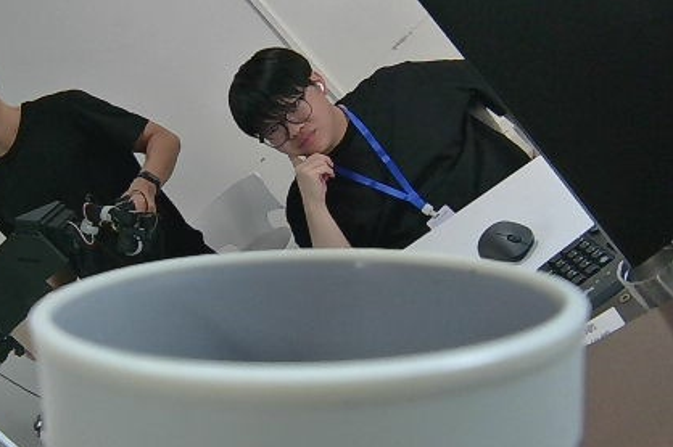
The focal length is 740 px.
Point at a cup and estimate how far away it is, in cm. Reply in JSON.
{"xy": [289, 431], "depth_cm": 8.7}
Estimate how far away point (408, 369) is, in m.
0.089
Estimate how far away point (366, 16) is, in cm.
244.5
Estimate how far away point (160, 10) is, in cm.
255.0
